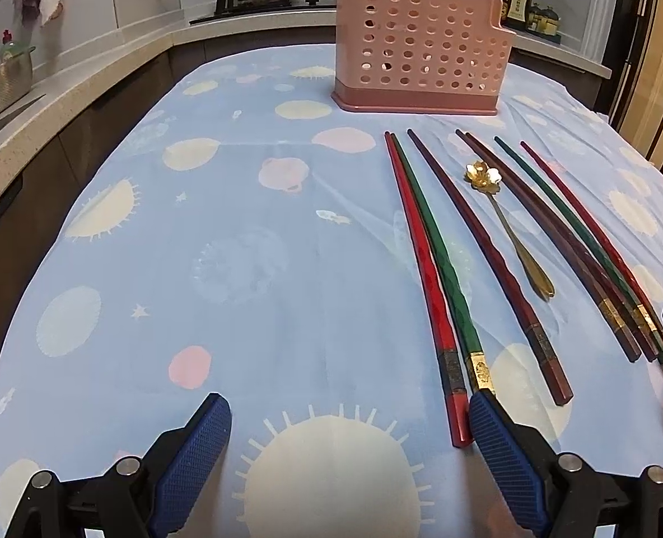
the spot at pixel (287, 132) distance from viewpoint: 10.6 in
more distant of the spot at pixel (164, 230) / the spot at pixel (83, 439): the spot at pixel (164, 230)
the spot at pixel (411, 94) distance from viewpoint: 11.8 in
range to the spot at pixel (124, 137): 19.9 in
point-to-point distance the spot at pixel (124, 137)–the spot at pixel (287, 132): 16.9 in
